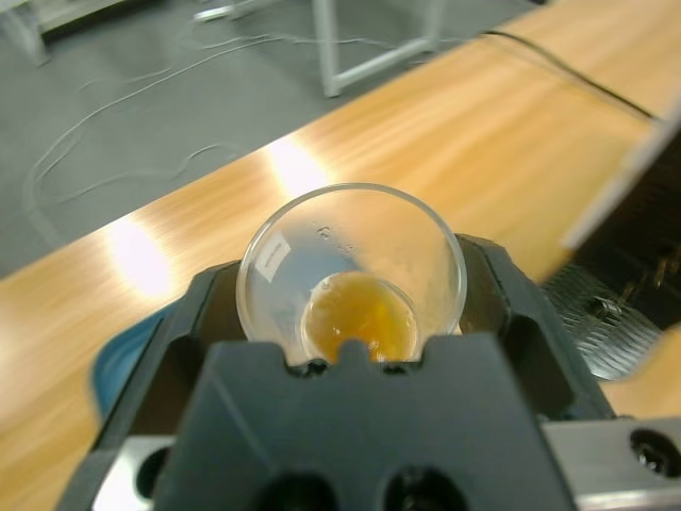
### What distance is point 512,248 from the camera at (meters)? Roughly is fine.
0.30 m.

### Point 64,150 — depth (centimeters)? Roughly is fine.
161 cm.

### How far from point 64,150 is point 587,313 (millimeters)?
2252 mm.

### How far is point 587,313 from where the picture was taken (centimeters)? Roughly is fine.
24 cm.

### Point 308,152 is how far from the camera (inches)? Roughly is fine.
15 in.

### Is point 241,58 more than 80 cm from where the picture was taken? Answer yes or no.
Yes.

